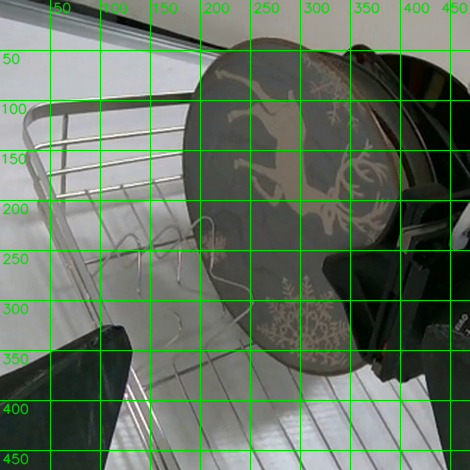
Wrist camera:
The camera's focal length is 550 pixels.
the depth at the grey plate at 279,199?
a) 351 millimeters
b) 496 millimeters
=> a)
